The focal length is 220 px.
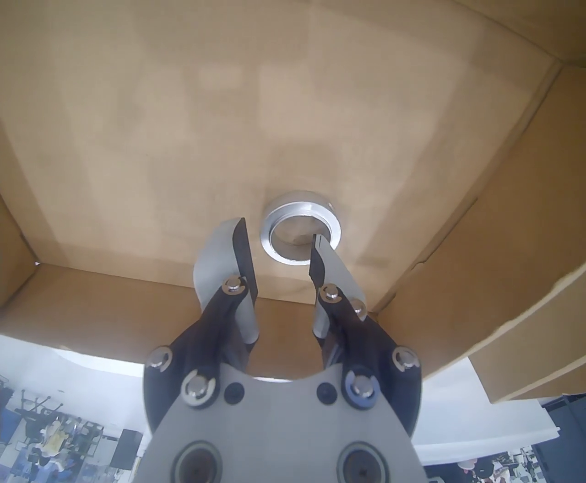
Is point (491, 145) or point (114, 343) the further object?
point (114, 343)

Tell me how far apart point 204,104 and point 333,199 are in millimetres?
86

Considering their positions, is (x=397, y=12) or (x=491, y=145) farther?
(x=491, y=145)

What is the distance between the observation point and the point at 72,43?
0.285ft

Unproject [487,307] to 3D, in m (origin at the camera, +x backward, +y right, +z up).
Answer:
(-0.110, 0.109, -0.035)

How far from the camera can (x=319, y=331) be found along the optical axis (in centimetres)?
9.3

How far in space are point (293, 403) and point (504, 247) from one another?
0.13m

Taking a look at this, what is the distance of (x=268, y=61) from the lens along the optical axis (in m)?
0.09

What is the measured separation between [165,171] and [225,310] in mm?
92

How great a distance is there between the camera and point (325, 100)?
10.3cm

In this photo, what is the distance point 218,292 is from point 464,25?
15.5cm

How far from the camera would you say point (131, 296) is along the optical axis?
0.555 feet

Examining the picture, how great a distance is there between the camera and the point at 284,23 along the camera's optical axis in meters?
0.09

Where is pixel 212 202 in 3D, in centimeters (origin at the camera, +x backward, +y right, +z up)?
(-13.8, -4.5, 2.5)

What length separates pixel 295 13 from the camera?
0.08 meters

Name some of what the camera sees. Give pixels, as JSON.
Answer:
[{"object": "metal ring", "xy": [299, 226]}]

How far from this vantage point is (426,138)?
111 mm

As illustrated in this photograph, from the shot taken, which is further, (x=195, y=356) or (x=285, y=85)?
(x=285, y=85)
